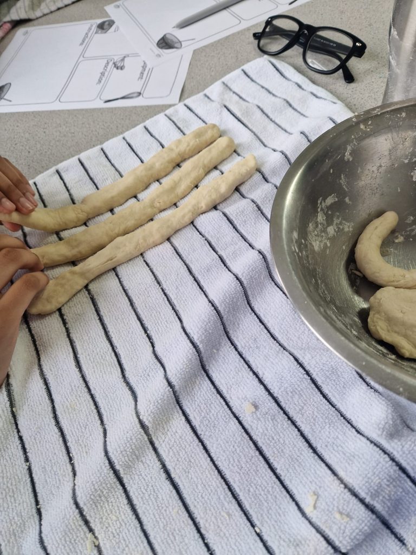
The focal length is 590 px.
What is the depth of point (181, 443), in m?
0.469
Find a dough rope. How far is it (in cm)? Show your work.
Location: (141, 237)
Endpoints: (29, 310), (255, 164)
Size in pixels = sqrt((255 - 29)^2 + (310 - 164)^2) = 269 px
Real size: about 26.1 cm
Depth = focal length * real size / size in pixels = 590 * 26.1 / 269 = 57.2 cm
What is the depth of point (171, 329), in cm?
52.3
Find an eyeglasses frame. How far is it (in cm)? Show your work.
Location: (310, 33)
Endpoints: (253, 33), (361, 56)
Size in pixels = sqrt((361 - 253)^2 + (56 - 33)^2) = 110 px
Real size: about 13.0 cm
Depth = focal length * real size / size in pixels = 590 * 13.0 / 110 = 69.7 cm
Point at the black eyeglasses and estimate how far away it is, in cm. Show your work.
Location: (313, 44)
Endpoints: (253, 33), (361, 56)
Size in pixels = sqrt((361 - 253)^2 + (56 - 33)^2) = 110 px
Real size: about 13.4 cm
Depth = focal length * real size / size in pixels = 590 * 13.4 / 110 = 71.9 cm
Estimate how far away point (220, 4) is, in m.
0.816
